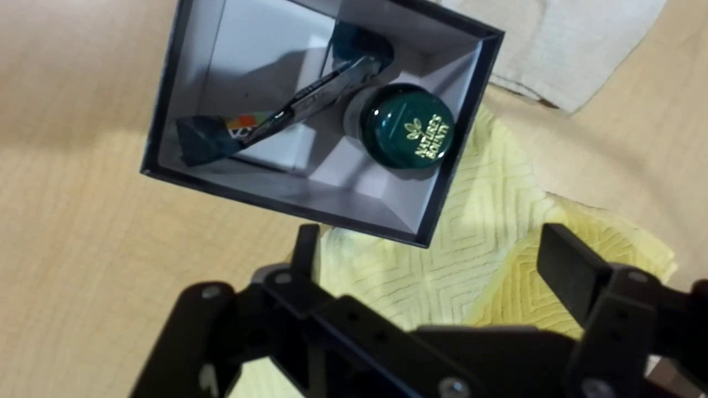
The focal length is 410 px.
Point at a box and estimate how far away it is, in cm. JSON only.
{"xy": [249, 50], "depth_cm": 28.0}
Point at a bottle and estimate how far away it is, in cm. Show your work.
Position in the image: (399, 119)
Edge pixels: (376, 161), (422, 87)
Size in pixels = sqrt((422 - 376)^2 + (161 - 87)^2) = 87 px
Physical size ≈ 4.5 cm
Distance = focal length * physical size / size in pixels = 410 * 4.5 / 87 = 21.2 cm
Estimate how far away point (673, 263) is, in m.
0.39
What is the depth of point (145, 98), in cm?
27.9
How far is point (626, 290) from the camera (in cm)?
11.1
